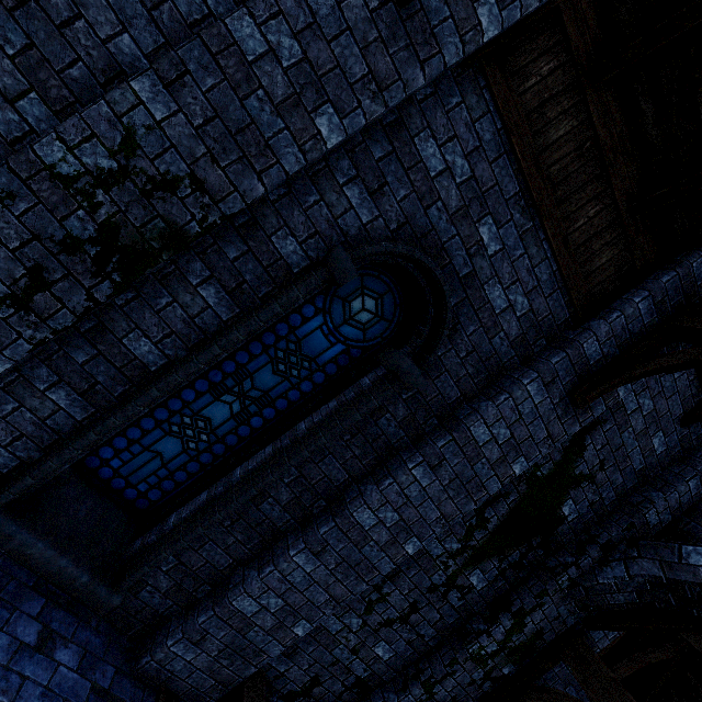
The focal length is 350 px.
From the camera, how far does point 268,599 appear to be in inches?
142

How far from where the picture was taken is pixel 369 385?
11.5 feet

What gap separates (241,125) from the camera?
248 centimetres

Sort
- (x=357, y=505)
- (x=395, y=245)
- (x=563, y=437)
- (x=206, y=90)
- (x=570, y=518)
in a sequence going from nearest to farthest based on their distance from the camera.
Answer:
1. (x=206, y=90)
2. (x=395, y=245)
3. (x=357, y=505)
4. (x=563, y=437)
5. (x=570, y=518)

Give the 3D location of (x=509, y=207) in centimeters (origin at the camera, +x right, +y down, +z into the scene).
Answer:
(154, -139, 341)

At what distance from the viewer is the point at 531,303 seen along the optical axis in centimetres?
375

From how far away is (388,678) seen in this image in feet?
15.7

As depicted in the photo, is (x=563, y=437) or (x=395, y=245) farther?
(x=563, y=437)

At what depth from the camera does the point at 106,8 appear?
2375 millimetres

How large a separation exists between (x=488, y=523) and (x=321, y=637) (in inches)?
98.2

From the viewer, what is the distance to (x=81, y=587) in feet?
10.1

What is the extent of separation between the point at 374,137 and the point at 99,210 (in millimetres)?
2177

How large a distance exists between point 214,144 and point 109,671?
4745mm

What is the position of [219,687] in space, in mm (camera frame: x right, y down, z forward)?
(-1408, 3611, 3770)

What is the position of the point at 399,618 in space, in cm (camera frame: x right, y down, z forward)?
(63, 345, 454)

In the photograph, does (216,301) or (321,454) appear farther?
(321,454)

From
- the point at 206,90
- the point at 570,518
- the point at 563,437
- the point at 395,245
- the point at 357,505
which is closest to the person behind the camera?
the point at 206,90

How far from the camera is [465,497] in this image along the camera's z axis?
12.7 feet

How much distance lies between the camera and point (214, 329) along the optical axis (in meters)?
3.07

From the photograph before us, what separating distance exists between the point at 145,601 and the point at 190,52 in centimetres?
485

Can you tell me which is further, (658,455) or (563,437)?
(658,455)

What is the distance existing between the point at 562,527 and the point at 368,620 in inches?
113

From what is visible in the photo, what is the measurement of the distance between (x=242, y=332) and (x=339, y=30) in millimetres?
2291
